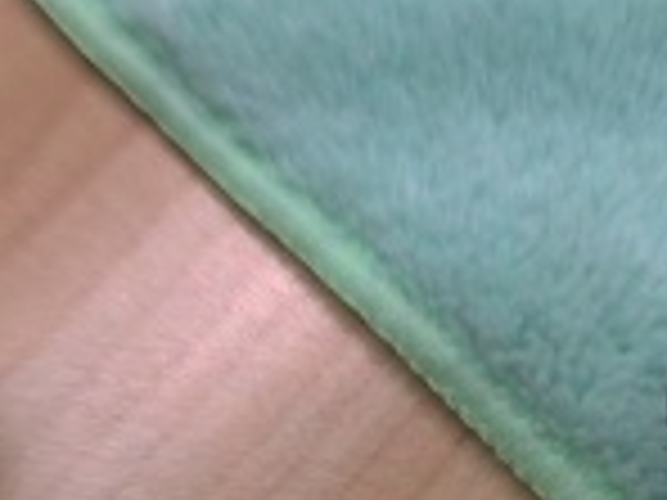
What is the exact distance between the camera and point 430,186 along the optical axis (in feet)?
0.442

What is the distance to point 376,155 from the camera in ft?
0.446

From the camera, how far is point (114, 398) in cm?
11.7

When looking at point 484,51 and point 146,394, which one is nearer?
point 146,394

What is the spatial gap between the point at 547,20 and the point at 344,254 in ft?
0.162

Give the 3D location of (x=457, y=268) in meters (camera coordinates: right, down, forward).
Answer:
(0.016, 0.002, 0.130)

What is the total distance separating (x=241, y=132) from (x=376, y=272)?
2.7cm

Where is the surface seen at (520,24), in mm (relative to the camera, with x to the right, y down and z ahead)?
(27, -33, 148)

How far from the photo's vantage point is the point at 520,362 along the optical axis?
126 mm

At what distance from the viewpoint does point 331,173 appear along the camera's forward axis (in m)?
0.134

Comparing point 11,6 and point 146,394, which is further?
point 11,6

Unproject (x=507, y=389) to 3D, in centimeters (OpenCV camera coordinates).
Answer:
(2.1, 1.7, 12.4)

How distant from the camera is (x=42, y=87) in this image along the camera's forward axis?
5.31 inches

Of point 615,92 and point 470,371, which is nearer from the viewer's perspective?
point 470,371

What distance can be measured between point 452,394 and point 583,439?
0.054ft

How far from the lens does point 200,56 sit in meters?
0.140

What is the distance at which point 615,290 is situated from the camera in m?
0.132

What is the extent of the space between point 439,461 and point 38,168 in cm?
6.5

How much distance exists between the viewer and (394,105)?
0.140 metres

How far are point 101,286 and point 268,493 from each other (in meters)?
0.034

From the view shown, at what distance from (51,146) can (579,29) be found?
78 millimetres
